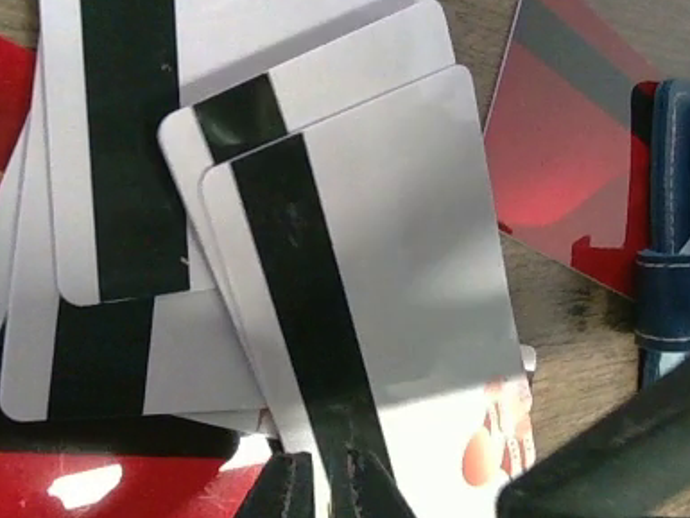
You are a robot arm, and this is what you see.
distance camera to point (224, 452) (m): 0.103
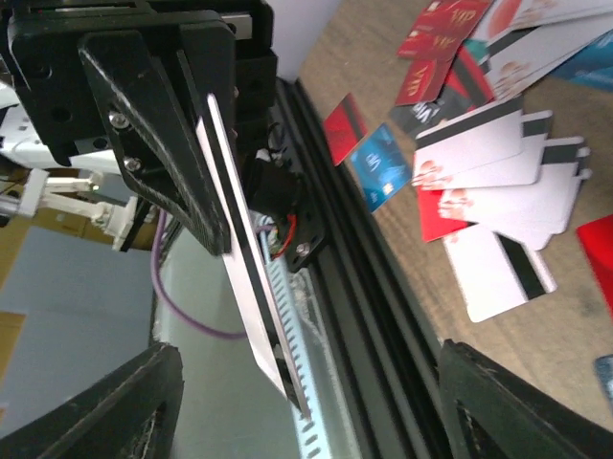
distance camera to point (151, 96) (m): 0.117
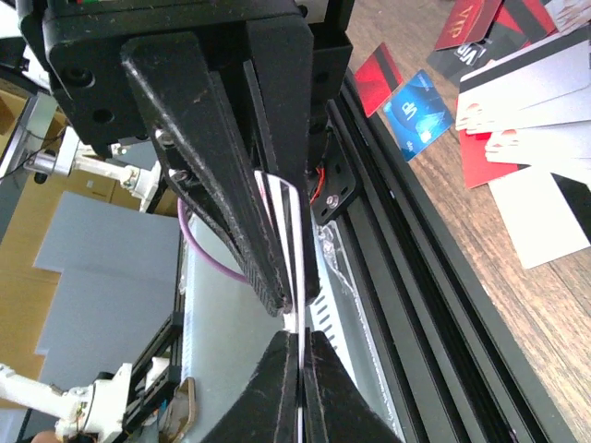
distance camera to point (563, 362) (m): 0.192
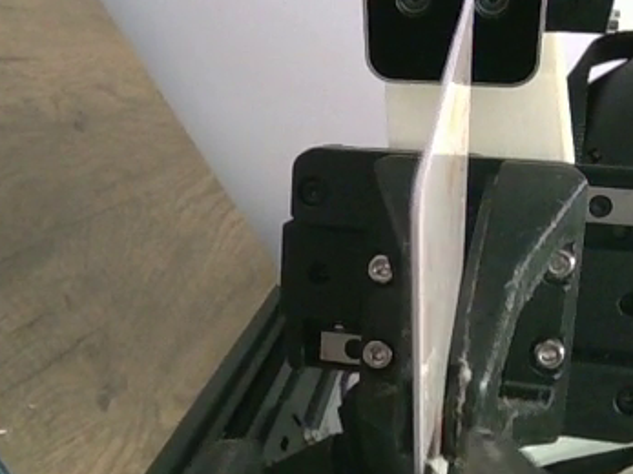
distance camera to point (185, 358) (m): 0.483
